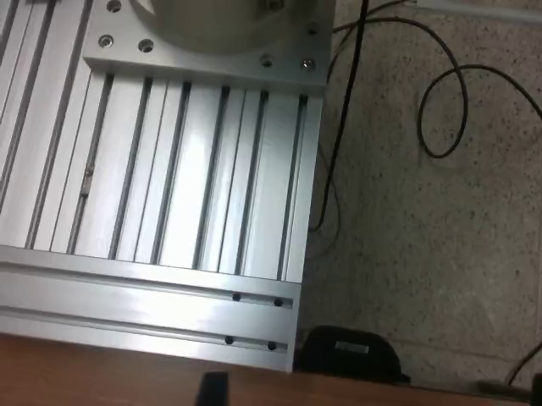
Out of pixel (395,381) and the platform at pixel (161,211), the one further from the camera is pixel (395,381).
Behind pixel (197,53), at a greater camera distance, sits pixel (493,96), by 850 mm.
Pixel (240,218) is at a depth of 376 mm.
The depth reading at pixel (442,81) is 1236 mm.
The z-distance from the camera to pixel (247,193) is 382 mm.
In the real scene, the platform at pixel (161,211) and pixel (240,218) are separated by 58 mm, point to point.
